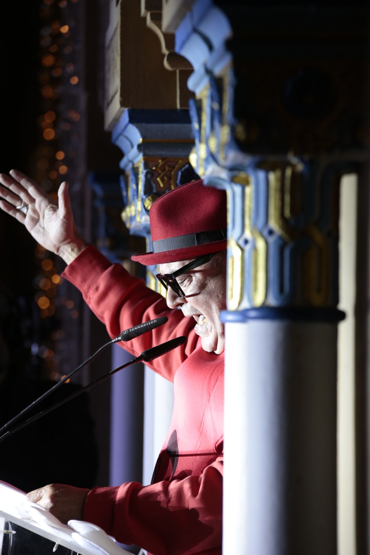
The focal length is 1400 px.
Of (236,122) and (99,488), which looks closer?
(236,122)

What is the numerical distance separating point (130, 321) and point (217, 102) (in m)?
1.95

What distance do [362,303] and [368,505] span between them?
315 mm

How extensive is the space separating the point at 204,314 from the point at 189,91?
4.53 ft

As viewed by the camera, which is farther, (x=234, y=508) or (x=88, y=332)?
(x=88, y=332)

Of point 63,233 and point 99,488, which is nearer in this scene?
point 99,488

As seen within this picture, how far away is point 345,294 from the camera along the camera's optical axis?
227 centimetres

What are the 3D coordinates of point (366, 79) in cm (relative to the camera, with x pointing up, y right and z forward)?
(29, 27, 205)

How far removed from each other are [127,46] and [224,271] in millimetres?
1429

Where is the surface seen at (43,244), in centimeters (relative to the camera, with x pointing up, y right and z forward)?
(10, -42, 415)

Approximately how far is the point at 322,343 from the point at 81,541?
1.95 feet

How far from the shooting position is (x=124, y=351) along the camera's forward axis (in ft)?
21.9

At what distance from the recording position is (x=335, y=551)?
6.97ft

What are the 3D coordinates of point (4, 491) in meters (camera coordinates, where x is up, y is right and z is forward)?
(-0.45, -0.38, 2.96)

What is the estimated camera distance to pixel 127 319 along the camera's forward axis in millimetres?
4051

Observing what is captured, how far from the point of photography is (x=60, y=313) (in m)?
10.9

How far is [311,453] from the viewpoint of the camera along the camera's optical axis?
2.10 m

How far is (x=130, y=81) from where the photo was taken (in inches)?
176

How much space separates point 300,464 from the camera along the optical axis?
2.09 metres

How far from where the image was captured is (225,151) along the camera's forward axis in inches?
82.4

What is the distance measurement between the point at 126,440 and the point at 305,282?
4272mm

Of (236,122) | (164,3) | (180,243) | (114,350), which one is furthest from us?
(114,350)

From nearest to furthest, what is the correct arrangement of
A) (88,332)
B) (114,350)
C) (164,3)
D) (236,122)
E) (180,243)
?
(236,122)
(164,3)
(180,243)
(114,350)
(88,332)
